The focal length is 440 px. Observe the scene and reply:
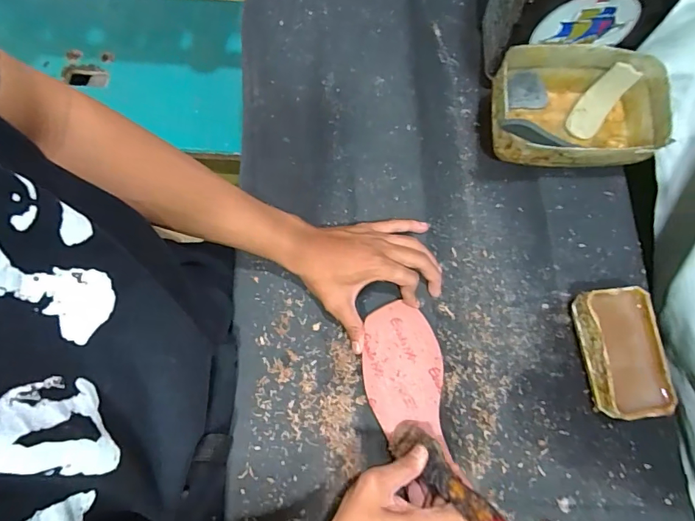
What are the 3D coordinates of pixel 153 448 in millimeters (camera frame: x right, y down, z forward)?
(-129, 125, 294)

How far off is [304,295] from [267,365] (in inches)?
3.36

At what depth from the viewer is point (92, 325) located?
26.3cm

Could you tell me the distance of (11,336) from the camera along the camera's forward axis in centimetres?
21.0

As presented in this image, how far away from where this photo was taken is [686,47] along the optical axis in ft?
1.950

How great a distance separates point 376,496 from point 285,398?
14.4cm

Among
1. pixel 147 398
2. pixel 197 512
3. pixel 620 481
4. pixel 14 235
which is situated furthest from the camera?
pixel 620 481

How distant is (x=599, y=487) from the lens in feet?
1.465

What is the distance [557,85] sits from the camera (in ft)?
1.757

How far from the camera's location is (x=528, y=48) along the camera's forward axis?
1.583ft

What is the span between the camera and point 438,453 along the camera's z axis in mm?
398

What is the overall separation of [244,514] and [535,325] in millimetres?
368

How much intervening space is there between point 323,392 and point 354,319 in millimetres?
85

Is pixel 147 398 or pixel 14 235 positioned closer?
pixel 14 235

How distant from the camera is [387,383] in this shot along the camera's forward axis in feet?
1.521

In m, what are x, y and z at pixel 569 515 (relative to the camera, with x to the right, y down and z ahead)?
(0.226, 0.258, 0.448)

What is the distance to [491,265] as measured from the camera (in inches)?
20.75

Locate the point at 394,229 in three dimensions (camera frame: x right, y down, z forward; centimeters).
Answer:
(5.3, -3.5, 49.8)

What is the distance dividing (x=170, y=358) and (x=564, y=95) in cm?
52.5

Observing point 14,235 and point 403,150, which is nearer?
point 14,235

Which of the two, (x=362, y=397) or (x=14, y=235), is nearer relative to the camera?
(x=14, y=235)

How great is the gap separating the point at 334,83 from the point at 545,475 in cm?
51.2

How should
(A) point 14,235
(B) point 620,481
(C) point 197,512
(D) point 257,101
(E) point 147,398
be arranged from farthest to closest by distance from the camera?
(D) point 257,101
(B) point 620,481
(C) point 197,512
(E) point 147,398
(A) point 14,235
